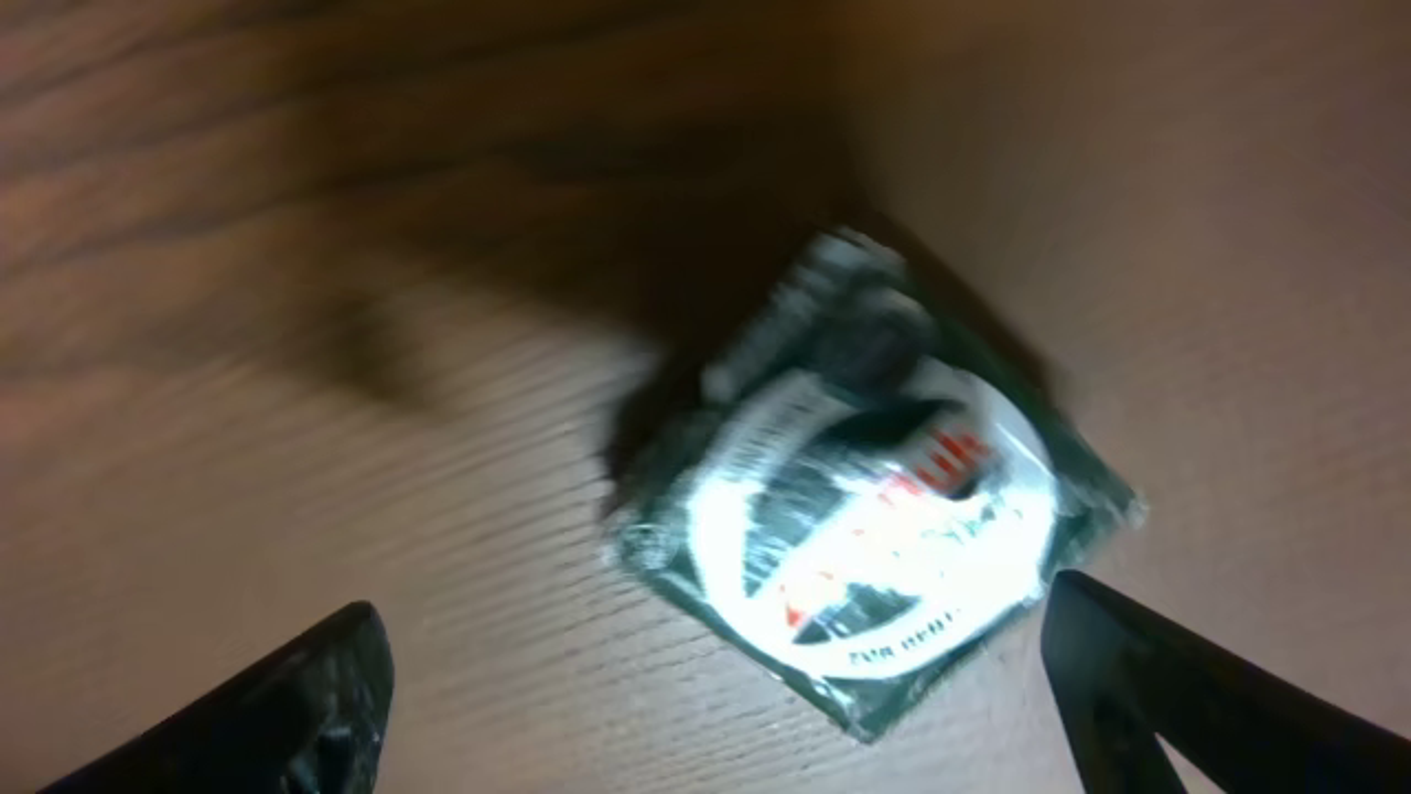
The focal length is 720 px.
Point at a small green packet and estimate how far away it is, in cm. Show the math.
Pixel: (865, 503)
Opposite edges: (724, 636), (998, 358)
Size in the image = √((998 - 724)² + (636 - 358)²) = 390 px
True size ≈ 6.2 cm
Distance = focal length · true size / size in the image = 720 · 6.2 / 390 = 11.4 cm
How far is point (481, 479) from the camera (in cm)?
13.5
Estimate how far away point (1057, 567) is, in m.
0.114
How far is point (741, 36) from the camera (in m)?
0.113
